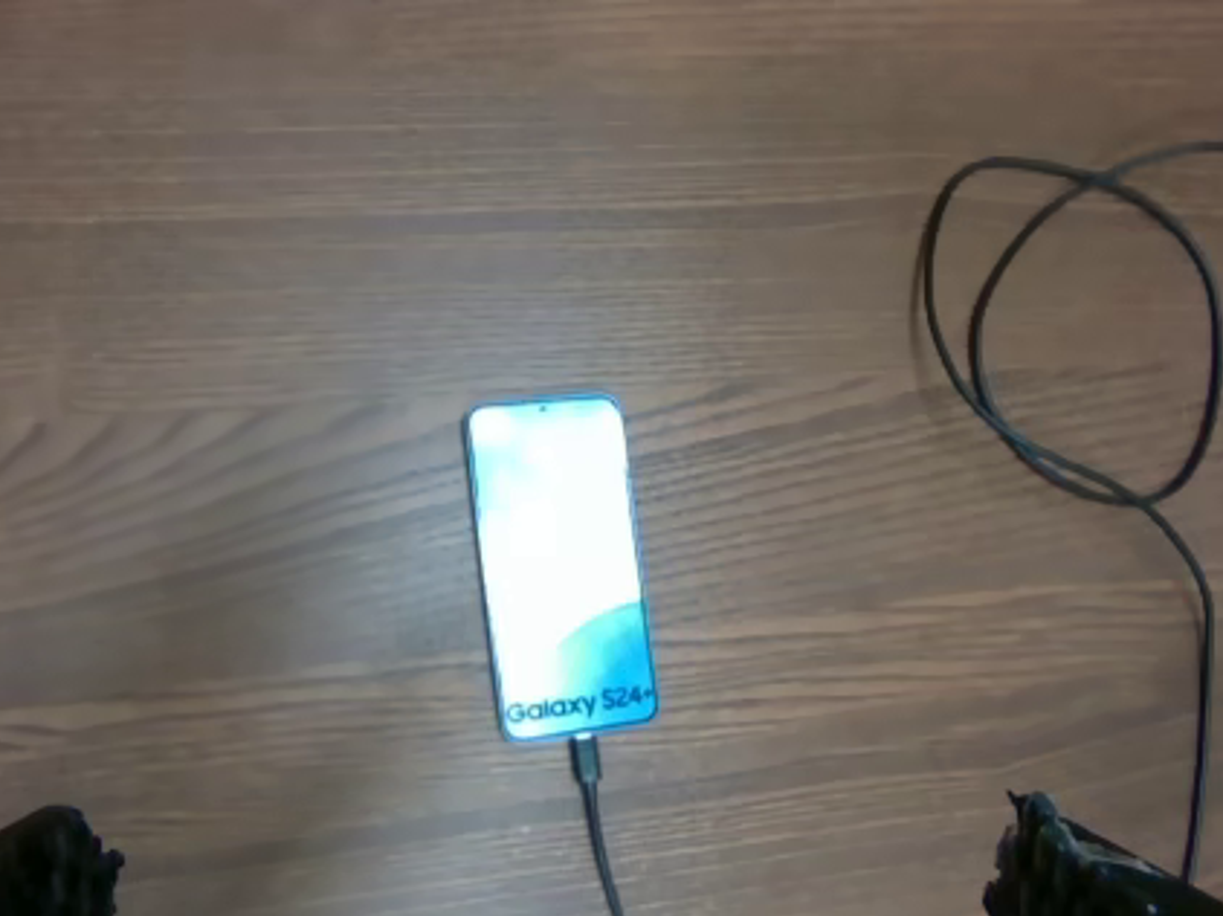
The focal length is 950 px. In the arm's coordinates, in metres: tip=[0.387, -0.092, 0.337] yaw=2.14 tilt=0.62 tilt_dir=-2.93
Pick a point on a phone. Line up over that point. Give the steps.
Phone: at (546, 444)
Where the gripper would land: (372, 688)
Offset right in the image: about 0.076 m
Offset up in the image: about 0.114 m
Image right, in the arm's axes = (cos(yaw), sin(yaw)) = (cos(2.14), sin(2.14)) = (-0.539, 0.842)
Image up, in the arm's axes = (-sin(yaw), cos(yaw)) = (-0.842, -0.539)
Move = offset right * image right + offset up * image up = 0.076 * (-0.539, 0.842) + 0.114 * (-0.842, -0.539) = (-0.137, 0.003) m
Target = tip + move = (0.387, -0.092) + (-0.137, 0.003) = (0.250, -0.089) m
Distance to move = sqrt((-0.137)^2 + 0.003^2) = 0.137 m
Lined up already (within 0.02 m)? 0.137 >= 0.02, so no
